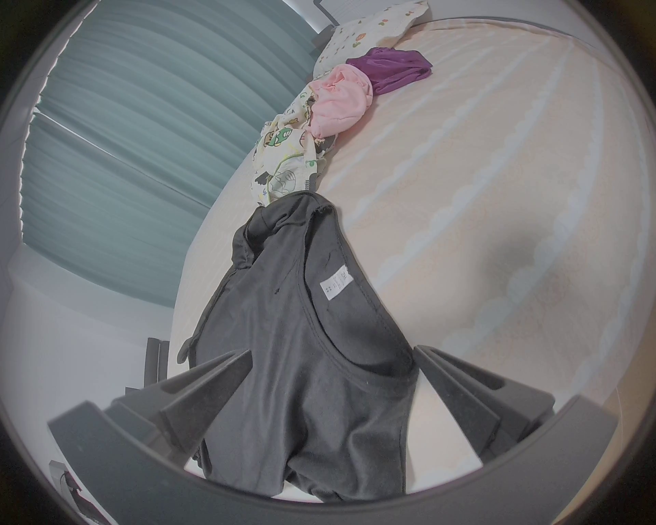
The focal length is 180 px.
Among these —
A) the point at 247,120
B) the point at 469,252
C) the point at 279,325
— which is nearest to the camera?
the point at 469,252

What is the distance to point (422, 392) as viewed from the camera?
0.092 metres

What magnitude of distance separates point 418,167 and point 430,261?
10.4 cm

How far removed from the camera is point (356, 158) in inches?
8.87

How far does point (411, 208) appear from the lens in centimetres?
14.7

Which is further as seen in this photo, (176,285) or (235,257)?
(176,285)

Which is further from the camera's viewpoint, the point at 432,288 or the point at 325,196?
the point at 325,196

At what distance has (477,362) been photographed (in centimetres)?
7.9

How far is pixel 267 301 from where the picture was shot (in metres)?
0.224

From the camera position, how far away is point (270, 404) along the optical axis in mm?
157

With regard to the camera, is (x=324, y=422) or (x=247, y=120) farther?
(x=247, y=120)

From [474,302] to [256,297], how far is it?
25.0 centimetres

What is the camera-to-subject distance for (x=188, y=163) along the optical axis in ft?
3.526

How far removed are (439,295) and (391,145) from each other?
19.0 centimetres

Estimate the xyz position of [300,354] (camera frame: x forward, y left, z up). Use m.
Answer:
(0.158, 0.026, -0.088)

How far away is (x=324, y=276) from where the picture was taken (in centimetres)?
18.2

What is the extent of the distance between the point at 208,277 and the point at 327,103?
0.531 metres

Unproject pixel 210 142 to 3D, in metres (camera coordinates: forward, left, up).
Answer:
(1.055, 0.907, 0.935)

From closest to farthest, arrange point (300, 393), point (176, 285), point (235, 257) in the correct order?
point (300, 393), point (235, 257), point (176, 285)

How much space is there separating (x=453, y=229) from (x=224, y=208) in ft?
2.711

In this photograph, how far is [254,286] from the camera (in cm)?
25.8

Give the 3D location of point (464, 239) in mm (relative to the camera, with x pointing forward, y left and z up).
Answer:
(110, -100, 17)

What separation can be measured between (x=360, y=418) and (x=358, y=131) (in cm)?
36.0
